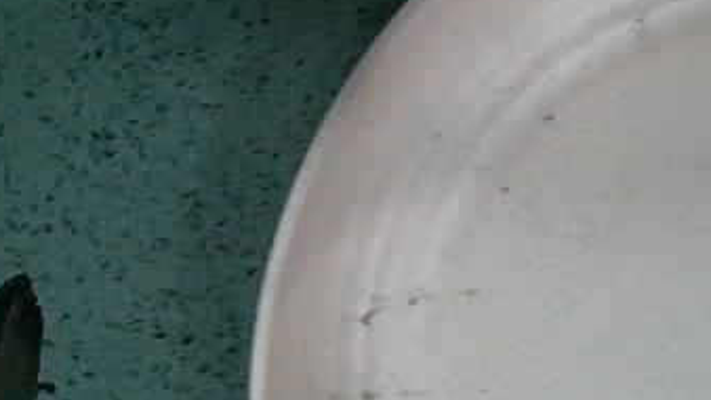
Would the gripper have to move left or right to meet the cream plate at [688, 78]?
Right for the cream plate at [688, 78].

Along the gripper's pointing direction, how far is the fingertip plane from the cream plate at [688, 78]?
Close to 8.4 centimeters.

